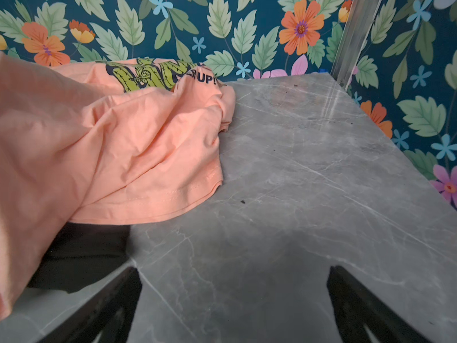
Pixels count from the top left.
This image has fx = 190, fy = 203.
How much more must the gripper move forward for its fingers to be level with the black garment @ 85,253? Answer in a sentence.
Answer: Looking down the gripper's axis, the fingertips are behind the black garment @ 85,253 by 52 mm.
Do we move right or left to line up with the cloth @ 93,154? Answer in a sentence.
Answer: To reach the cloth @ 93,154, the hand has to go left.
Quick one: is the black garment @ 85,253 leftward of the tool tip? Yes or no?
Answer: yes
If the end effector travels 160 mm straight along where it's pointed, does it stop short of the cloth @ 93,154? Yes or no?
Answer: no
